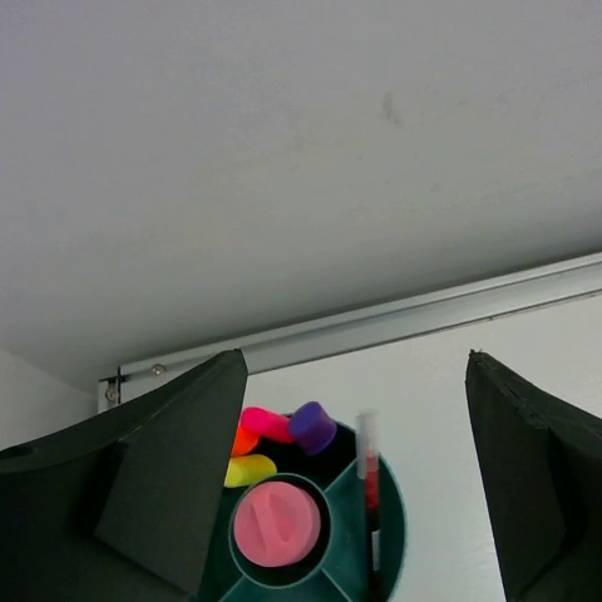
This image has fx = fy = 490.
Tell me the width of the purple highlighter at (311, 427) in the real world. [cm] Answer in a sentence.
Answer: Side to side, the width of the purple highlighter at (311, 427) is about 3.0 cm.
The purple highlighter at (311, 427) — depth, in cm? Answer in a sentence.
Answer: The camera is separated from the purple highlighter at (311, 427) by 30.1 cm.
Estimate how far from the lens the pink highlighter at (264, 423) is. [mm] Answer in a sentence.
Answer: The camera is separated from the pink highlighter at (264, 423) by 305 mm.
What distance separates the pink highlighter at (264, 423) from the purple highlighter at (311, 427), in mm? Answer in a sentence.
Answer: The pink highlighter at (264, 423) and the purple highlighter at (311, 427) are 31 mm apart.
